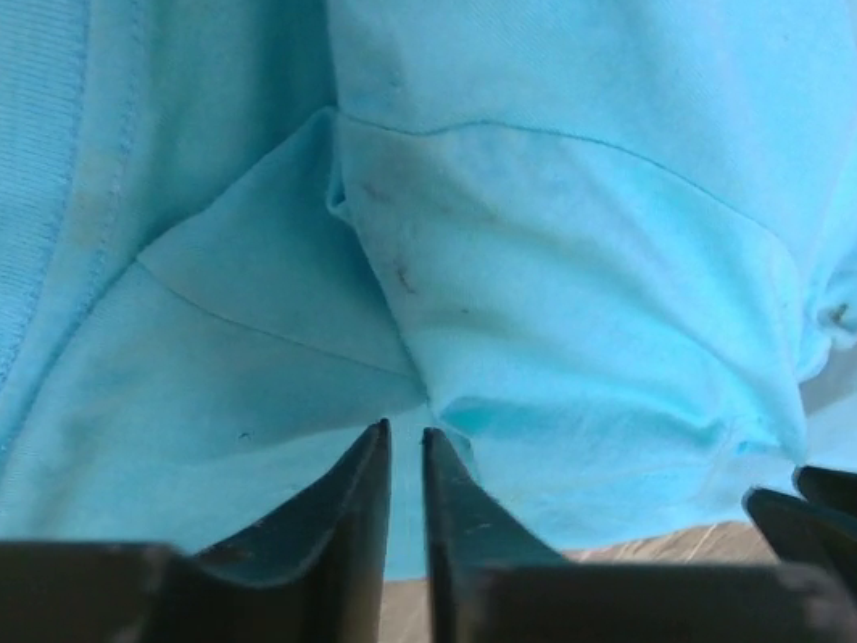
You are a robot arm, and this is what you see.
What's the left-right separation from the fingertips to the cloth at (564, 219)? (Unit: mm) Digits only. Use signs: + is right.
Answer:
36
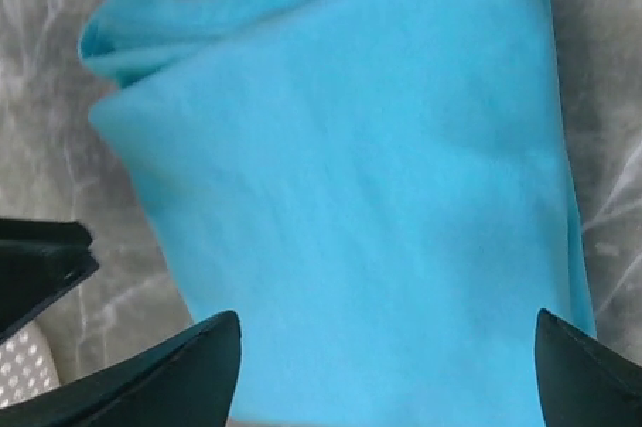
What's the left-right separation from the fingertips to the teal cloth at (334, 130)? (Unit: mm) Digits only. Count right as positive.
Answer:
-22
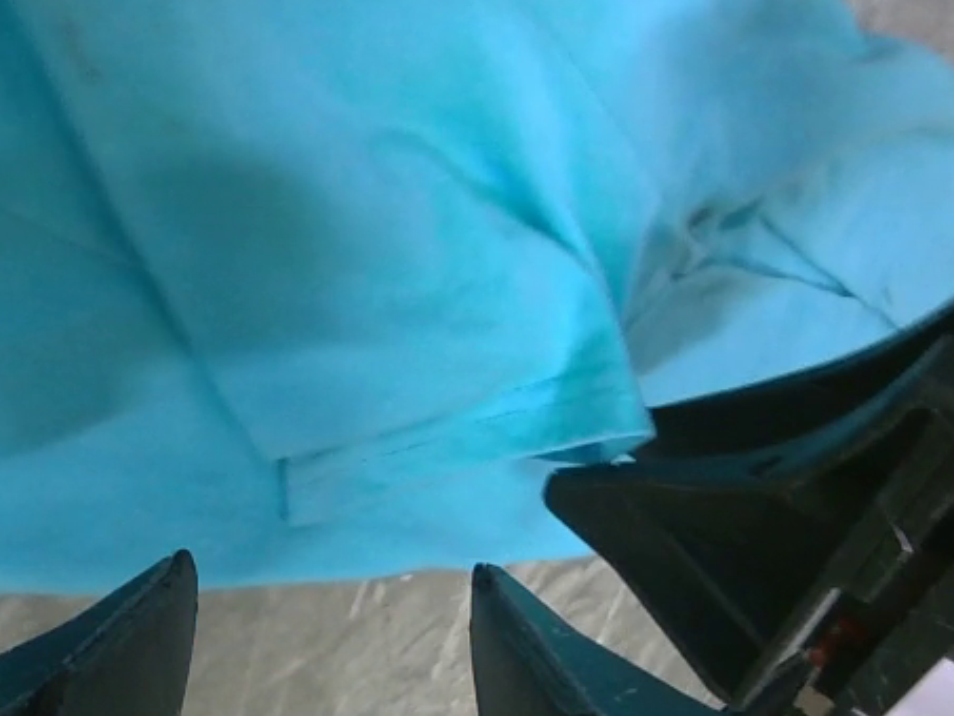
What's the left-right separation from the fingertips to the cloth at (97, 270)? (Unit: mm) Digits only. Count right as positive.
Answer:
-47
